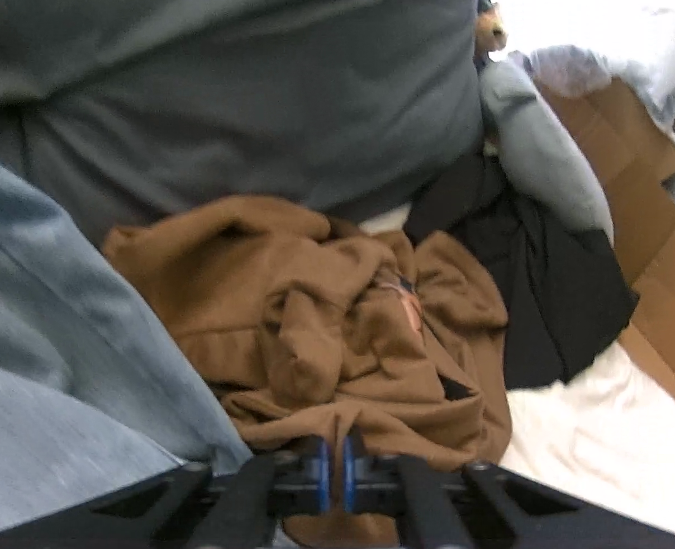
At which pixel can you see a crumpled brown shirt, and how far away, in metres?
(336,325), 0.238 metres

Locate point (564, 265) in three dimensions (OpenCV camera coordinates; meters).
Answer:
(0.235, -0.016, 0.387)

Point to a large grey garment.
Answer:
(224, 85)

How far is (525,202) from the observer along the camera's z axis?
42.7cm

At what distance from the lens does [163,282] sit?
0.233 meters

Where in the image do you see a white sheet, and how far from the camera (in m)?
(616, 448), 0.333 m

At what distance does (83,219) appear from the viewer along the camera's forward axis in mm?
240

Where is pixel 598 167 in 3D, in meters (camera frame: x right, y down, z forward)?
(0.415, -0.188, 0.559)

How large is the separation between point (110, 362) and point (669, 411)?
0.610 meters

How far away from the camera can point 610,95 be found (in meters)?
0.499

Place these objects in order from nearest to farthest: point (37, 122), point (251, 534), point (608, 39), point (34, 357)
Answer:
1. point (251, 534)
2. point (34, 357)
3. point (37, 122)
4. point (608, 39)

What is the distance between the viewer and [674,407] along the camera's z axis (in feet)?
1.345

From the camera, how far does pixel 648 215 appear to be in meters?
0.523

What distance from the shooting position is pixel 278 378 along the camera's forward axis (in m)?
0.219

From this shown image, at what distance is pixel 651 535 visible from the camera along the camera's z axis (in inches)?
1.84

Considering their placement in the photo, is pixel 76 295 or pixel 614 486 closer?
pixel 76 295

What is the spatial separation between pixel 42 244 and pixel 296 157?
0.237 metres

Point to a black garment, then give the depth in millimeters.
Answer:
(548,286), 379 millimeters

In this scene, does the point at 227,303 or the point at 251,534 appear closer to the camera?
the point at 251,534

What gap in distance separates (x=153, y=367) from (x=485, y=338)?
0.276 m

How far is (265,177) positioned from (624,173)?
0.550 metres
